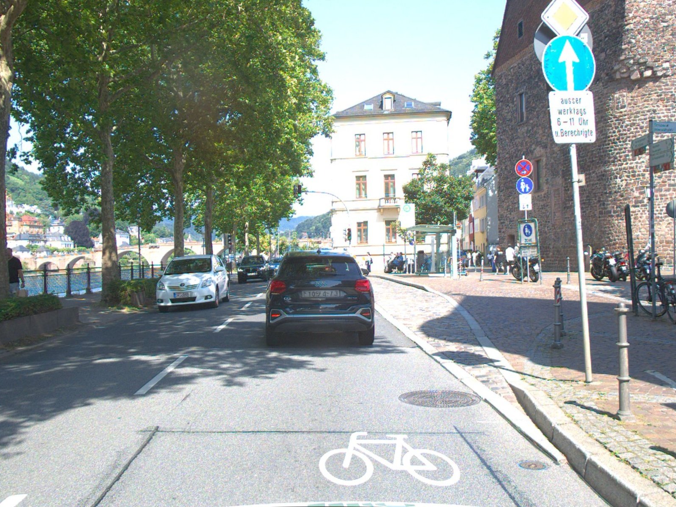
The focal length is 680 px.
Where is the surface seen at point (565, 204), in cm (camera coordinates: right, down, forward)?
(1375, -281, 4143)

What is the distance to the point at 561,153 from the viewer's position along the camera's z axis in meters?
41.9

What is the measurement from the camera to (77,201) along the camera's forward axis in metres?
34.6

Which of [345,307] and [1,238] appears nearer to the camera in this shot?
[345,307]

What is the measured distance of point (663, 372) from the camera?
7.28 metres

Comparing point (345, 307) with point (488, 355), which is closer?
point (488, 355)

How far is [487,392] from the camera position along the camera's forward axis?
286 inches

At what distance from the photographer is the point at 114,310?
824 inches

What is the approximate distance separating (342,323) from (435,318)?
4.70 metres

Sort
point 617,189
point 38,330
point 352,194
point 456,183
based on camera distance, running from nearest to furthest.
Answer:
point 38,330 → point 617,189 → point 456,183 → point 352,194

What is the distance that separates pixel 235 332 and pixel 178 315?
575cm

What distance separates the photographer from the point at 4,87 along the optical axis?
570 inches

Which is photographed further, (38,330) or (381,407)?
(38,330)

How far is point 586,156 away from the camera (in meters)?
38.9

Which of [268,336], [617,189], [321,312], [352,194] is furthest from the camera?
[352,194]

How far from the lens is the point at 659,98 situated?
115ft

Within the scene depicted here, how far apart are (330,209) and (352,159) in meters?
5.07

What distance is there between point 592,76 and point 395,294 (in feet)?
51.5

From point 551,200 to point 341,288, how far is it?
35573mm

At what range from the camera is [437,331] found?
12.4m

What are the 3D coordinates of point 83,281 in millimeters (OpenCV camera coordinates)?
(-11080, 1153, 29473)

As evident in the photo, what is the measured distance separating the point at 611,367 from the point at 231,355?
5202 mm

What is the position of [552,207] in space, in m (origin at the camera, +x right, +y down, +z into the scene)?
(13.46, -2.73, 43.04)
